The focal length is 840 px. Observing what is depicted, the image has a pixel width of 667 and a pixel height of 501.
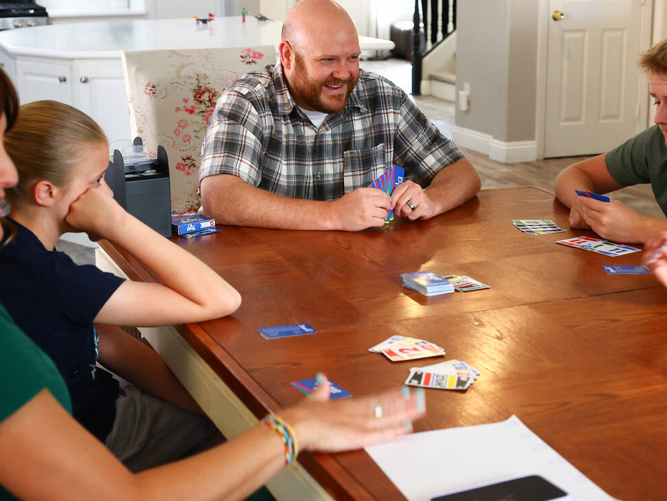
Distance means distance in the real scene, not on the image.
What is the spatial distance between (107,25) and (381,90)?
353 cm

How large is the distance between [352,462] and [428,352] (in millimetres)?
317

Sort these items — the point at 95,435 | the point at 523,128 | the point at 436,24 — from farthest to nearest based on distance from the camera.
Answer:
1. the point at 436,24
2. the point at 523,128
3. the point at 95,435

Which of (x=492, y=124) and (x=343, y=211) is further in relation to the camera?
(x=492, y=124)

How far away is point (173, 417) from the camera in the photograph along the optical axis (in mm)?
1665

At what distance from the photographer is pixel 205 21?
17.5 ft

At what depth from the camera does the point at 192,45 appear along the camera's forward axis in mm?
3888

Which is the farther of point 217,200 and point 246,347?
point 217,200

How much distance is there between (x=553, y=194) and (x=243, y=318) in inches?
47.0

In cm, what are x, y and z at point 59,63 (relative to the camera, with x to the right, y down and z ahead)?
(-127, -87, 390)

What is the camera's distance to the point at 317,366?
1214mm

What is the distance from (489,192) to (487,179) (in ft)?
10.5

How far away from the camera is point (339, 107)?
7.61 ft

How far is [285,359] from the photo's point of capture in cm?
124

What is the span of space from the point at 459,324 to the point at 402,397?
35 cm

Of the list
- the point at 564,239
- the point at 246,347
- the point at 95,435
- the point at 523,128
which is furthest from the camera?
the point at 523,128

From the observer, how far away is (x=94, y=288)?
4.33 feet

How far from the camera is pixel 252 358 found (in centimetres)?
125

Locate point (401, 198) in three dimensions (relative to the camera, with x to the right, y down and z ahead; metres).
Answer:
(0.16, -0.12, 1.98)

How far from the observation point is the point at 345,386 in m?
1.15

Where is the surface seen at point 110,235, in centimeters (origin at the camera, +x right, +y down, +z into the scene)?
(-39, -3, 148)

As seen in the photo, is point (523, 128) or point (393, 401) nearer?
point (393, 401)

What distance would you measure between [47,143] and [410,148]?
50.8 inches
